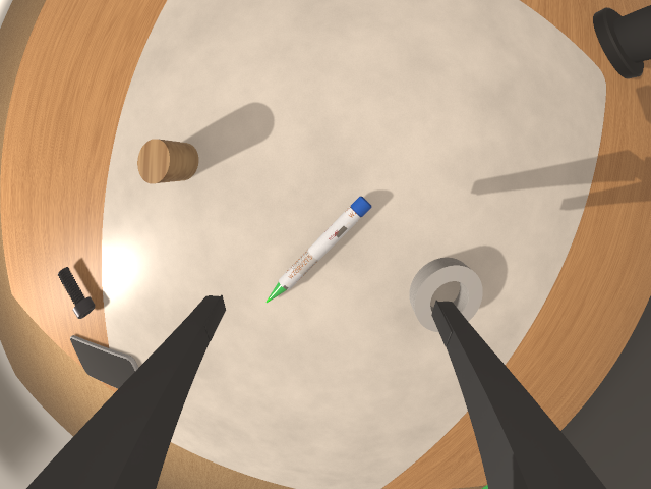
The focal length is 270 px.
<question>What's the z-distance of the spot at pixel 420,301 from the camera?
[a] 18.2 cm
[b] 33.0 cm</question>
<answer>[a] 18.2 cm</answer>
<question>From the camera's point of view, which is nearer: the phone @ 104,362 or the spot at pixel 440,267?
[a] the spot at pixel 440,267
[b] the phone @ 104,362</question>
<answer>[a] the spot at pixel 440,267</answer>
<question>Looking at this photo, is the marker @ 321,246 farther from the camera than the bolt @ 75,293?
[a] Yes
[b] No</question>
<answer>[b] No</answer>
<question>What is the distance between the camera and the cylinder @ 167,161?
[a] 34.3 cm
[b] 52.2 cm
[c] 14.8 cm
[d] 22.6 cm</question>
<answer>[c] 14.8 cm</answer>
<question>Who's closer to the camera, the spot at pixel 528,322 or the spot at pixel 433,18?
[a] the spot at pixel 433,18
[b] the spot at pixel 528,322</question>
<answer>[a] the spot at pixel 433,18</answer>
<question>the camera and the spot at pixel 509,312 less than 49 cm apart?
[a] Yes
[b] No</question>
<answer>[a] Yes</answer>
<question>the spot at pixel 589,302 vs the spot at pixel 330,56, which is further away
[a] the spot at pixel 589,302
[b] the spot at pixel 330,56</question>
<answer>[a] the spot at pixel 589,302</answer>
